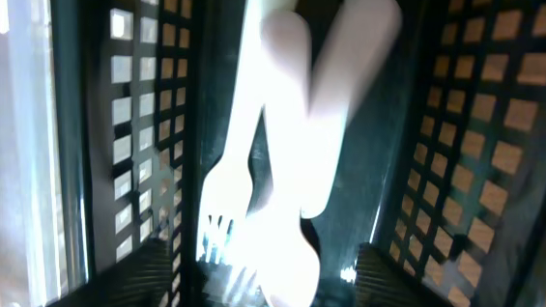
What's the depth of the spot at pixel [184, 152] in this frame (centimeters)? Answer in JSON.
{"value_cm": 14.6}
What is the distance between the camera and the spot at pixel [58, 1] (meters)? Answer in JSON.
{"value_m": 0.069}
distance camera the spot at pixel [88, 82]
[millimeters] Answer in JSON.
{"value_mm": 77}
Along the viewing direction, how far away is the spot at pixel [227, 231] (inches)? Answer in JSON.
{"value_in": 6.9}
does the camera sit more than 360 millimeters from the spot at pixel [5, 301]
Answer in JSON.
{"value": false}
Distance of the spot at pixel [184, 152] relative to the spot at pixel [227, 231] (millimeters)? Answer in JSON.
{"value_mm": 55}
